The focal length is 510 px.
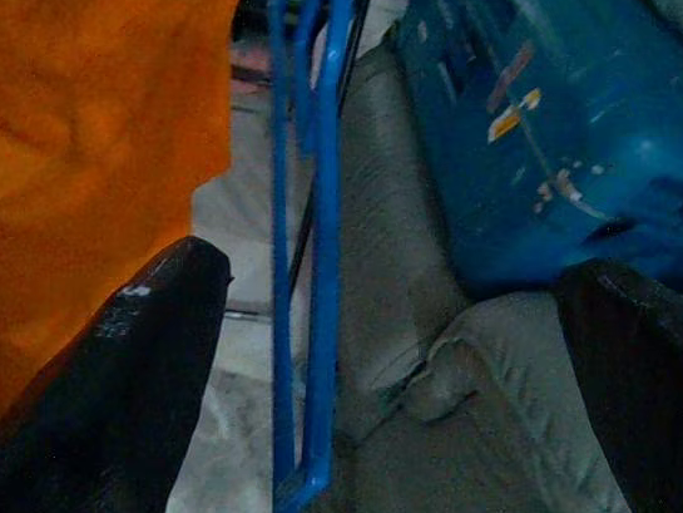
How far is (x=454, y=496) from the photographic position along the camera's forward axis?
486 mm

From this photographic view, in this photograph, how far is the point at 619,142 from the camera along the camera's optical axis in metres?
0.378

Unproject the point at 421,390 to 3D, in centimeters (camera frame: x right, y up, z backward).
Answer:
(8.6, -14.3, -54.0)

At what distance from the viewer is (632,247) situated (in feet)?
1.425

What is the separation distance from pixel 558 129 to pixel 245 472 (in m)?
0.645

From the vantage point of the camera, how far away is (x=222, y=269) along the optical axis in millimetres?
97

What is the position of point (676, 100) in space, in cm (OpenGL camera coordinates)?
(26.8, 12.5, -40.0)

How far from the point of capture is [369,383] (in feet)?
1.987

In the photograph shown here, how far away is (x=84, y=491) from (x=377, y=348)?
543mm

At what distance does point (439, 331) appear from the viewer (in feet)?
1.691

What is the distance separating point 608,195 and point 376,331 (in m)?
0.301

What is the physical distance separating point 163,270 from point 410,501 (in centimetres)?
57.1

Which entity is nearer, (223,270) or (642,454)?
(642,454)

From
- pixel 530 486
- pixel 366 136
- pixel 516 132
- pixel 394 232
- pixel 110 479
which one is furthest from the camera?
pixel 366 136

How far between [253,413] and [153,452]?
798 mm

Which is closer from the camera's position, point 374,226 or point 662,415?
point 662,415

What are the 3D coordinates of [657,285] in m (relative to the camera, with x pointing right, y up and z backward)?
(0.052, -0.005, -0.083)

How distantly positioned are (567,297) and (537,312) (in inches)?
14.54

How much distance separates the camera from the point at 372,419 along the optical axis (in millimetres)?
693

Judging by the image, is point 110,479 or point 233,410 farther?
point 233,410

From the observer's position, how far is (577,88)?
0.413 m

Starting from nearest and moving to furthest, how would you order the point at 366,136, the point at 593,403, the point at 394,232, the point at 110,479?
1. the point at 110,479
2. the point at 593,403
3. the point at 394,232
4. the point at 366,136

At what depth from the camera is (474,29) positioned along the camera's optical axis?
579mm
